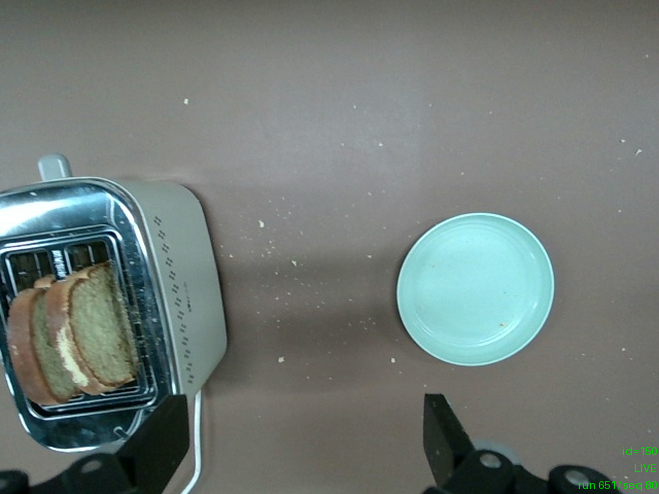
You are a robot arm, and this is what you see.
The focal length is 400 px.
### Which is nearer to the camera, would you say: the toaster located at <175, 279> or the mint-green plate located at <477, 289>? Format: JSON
{"answer": "toaster"}

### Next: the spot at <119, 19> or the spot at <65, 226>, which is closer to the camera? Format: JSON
{"answer": "spot at <65, 226>"}

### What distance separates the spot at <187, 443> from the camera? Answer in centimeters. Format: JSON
{"answer_cm": 14.9}

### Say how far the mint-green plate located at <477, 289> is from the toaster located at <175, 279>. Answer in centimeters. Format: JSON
{"answer_cm": 36.8}

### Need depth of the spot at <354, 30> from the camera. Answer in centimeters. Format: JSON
{"answer_cm": 48.0}

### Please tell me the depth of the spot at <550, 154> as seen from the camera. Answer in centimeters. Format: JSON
{"answer_cm": 50.0}

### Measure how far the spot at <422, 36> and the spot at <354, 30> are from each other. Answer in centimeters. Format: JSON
{"answer_cm": 8.3}

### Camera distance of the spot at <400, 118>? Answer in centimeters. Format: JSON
{"answer_cm": 49.5}

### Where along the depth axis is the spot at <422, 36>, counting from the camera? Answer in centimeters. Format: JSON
{"answer_cm": 48.1}

